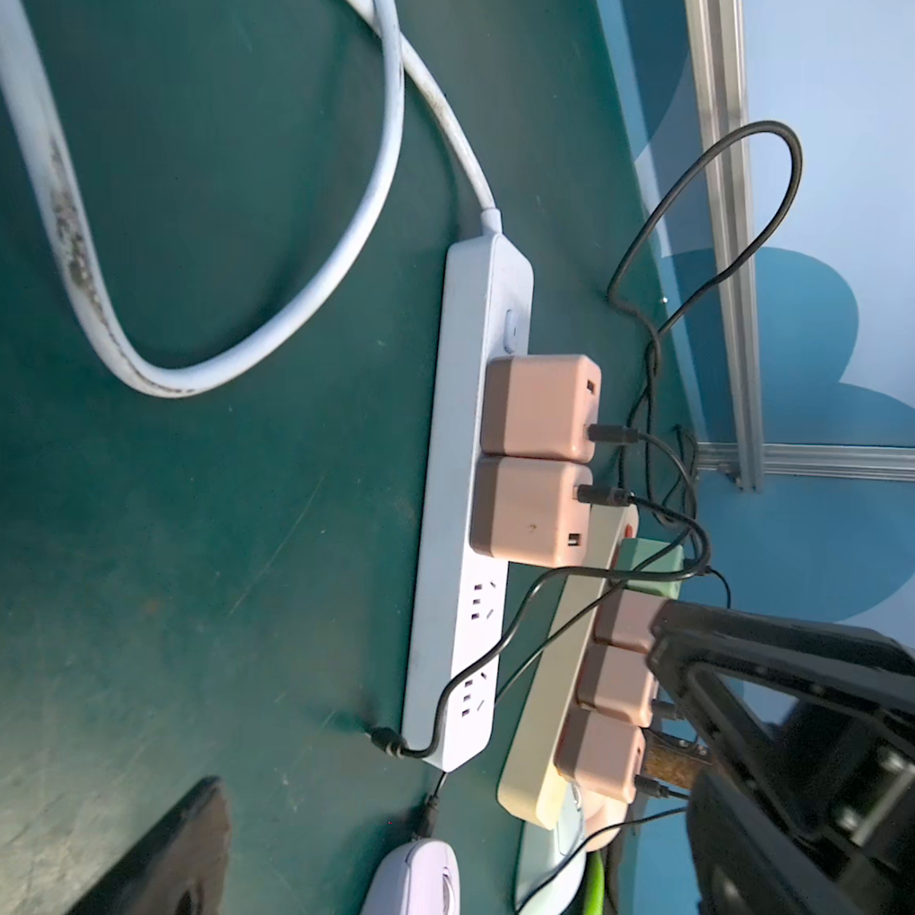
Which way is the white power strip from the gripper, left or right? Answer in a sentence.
Compared with the jaws, the white power strip is off to the right.
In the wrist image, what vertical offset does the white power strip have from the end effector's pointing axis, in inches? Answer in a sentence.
In the tool frame, the up-or-down offset from the tool line to the white power strip is 2.1 inches up.
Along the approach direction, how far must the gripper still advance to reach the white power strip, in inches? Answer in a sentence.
Along the tool axis, the white power strip sits beyond the tool tip by 6.7 inches.
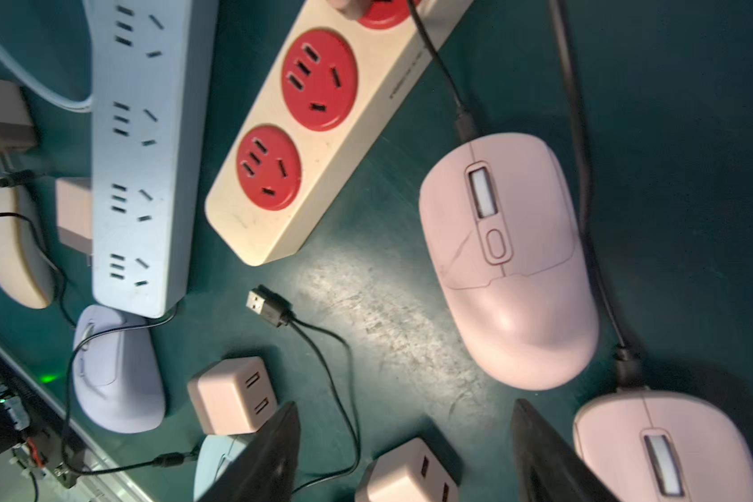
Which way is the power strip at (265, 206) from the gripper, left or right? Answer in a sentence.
Compared with the jaws, the power strip at (265, 206) is off to the left.
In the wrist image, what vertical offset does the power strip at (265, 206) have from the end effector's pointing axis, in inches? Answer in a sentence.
In the tool frame, the up-or-down offset from the tool line to the power strip at (265, 206) is 1.7 inches up.
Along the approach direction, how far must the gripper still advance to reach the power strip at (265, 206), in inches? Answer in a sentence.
Along the tool axis, the power strip at (265, 206) sits beyond the tool tip by 3.1 inches.
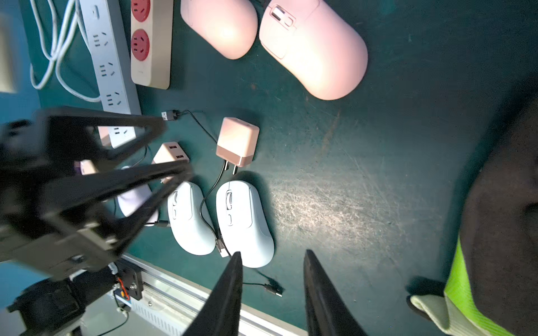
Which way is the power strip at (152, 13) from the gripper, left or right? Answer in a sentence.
Compared with the jaws, the power strip at (152, 13) is off to the left.
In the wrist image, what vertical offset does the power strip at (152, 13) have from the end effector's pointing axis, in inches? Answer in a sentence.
In the tool frame, the up-or-down offset from the tool line to the power strip at (152, 13) is 5.4 inches up.
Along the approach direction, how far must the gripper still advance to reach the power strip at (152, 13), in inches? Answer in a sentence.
Along the tool axis, the power strip at (152, 13) sits beyond the tool tip by 9.0 inches.
